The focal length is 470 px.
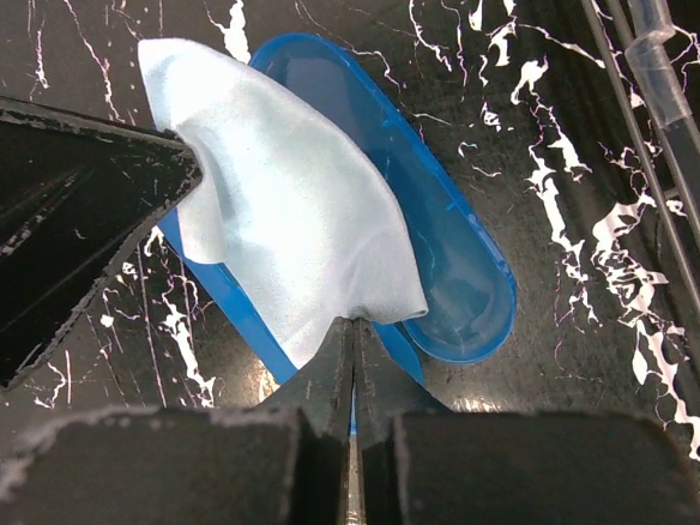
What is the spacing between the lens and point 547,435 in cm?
3.2

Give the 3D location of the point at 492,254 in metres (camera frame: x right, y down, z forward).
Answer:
(0.057, -0.003, 0.186)

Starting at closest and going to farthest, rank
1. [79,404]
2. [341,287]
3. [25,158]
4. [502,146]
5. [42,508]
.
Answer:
[42,508] < [25,158] < [341,287] < [502,146] < [79,404]

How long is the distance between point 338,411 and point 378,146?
138mm

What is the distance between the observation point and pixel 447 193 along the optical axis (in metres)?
0.187

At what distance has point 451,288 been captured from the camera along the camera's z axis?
7.89 inches

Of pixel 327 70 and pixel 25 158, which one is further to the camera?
pixel 327 70

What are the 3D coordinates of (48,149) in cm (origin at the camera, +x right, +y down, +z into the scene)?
(-6.6, -2.5, 10.3)

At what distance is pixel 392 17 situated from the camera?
0.708ft

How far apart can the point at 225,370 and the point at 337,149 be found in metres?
0.139

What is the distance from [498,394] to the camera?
223 millimetres

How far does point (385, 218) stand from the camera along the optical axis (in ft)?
0.476

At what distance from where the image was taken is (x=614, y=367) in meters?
0.217

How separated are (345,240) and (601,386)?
0.510ft

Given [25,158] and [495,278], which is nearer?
[25,158]

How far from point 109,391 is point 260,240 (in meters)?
0.153

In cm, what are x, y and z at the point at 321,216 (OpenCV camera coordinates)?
(-0.9, -1.4, 14.7)

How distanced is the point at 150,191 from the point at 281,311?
5.4 cm

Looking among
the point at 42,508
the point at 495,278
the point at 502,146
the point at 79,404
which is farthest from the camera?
the point at 79,404

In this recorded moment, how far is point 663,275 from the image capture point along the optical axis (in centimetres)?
21.2

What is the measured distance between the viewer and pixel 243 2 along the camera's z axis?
0.222 meters

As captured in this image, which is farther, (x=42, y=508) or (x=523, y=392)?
(x=523, y=392)

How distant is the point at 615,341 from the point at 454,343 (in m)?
0.079
